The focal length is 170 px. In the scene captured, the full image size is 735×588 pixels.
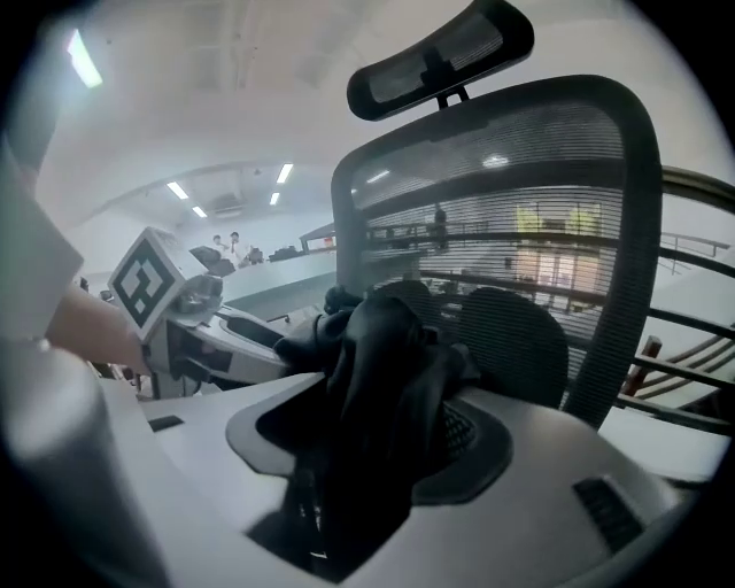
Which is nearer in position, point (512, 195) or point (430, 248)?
point (512, 195)

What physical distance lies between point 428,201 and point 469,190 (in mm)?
66

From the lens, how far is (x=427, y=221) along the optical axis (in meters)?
0.257

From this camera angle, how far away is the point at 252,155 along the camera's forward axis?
1692 mm

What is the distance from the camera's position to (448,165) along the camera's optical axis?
21.6 cm

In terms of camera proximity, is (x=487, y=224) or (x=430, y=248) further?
(x=430, y=248)

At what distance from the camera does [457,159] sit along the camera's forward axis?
203 millimetres

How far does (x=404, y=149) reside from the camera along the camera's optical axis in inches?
10.19

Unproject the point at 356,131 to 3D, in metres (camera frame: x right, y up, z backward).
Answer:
(-0.222, 2.862, -2.465)

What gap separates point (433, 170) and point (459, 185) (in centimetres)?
5.5

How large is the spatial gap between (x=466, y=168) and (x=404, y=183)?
0.109 m

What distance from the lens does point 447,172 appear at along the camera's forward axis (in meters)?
0.220

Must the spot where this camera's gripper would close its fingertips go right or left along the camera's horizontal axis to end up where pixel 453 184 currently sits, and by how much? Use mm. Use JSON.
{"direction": "right", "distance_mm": 131}

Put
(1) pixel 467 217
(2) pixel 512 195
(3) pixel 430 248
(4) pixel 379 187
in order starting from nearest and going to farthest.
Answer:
(2) pixel 512 195 < (1) pixel 467 217 < (3) pixel 430 248 < (4) pixel 379 187

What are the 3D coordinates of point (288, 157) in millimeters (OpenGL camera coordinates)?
(-1151, 1910, -2004)

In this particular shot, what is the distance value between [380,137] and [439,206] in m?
0.201

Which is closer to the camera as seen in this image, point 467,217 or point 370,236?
point 467,217

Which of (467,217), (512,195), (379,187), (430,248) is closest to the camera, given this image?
(512,195)

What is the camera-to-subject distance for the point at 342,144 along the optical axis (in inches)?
95.20

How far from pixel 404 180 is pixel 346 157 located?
16.9 cm

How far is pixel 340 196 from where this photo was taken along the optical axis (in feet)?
1.187

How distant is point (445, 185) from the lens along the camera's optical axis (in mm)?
227

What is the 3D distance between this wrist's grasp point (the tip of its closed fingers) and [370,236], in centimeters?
28.1

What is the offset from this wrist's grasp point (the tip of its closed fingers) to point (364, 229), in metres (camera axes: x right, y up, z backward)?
(-0.002, 0.180, -0.239)

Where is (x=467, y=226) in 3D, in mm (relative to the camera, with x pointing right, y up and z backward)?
(137, 89, -214)

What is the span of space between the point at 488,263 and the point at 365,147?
0.331m
